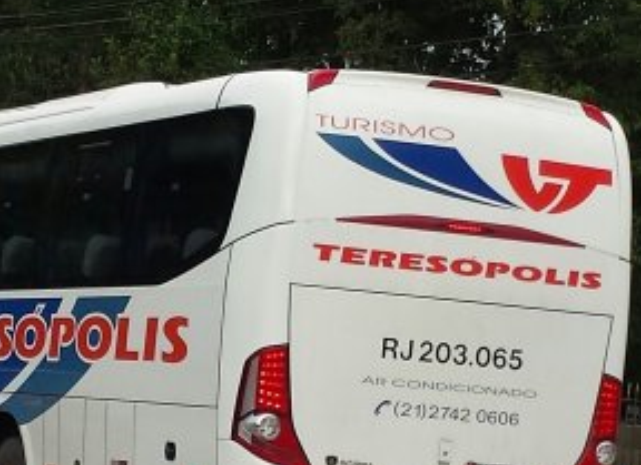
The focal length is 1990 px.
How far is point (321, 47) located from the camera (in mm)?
34343

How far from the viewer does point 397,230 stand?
12594 mm

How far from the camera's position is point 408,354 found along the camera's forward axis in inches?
496

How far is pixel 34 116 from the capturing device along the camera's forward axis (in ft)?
51.2

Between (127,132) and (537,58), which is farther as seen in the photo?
(537,58)

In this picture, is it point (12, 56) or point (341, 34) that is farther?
point (12, 56)

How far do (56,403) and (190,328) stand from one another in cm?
205

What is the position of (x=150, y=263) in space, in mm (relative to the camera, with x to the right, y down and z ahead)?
(-1160, 212, 13543)

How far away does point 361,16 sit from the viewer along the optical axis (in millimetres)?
32638

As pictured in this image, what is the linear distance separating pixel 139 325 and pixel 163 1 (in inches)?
863

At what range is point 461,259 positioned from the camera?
41.9 feet

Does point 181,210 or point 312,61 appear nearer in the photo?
point 181,210

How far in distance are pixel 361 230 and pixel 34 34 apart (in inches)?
1148

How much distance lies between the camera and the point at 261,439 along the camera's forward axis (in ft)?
40.1

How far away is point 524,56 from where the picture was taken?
3156 cm

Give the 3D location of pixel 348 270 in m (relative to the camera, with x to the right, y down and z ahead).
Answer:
(0.17, 0.24, 12.45)

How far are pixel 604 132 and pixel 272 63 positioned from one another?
842 inches

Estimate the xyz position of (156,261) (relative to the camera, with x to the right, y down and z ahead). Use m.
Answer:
(-1.11, 0.20, 13.47)

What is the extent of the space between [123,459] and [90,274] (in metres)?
1.50

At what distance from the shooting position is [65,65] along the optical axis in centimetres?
3973

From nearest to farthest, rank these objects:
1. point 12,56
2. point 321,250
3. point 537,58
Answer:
1. point 321,250
2. point 537,58
3. point 12,56

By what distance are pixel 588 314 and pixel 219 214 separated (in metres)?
2.53

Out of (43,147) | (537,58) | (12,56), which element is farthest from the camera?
(12,56)
